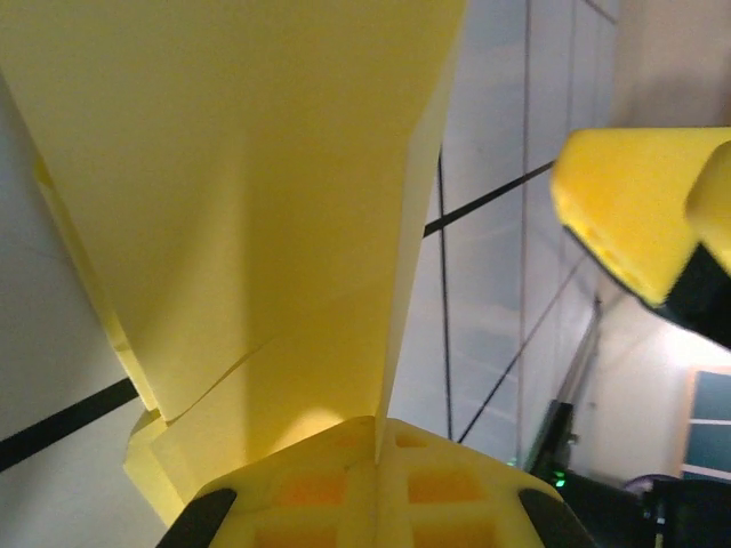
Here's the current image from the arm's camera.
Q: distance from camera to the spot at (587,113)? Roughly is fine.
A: 35 centimeters
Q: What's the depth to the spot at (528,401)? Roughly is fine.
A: 30 centimeters
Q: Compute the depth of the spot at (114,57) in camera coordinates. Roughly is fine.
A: 6 centimeters
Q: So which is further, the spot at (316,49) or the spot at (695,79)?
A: the spot at (695,79)
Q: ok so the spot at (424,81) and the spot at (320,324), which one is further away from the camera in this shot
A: the spot at (424,81)
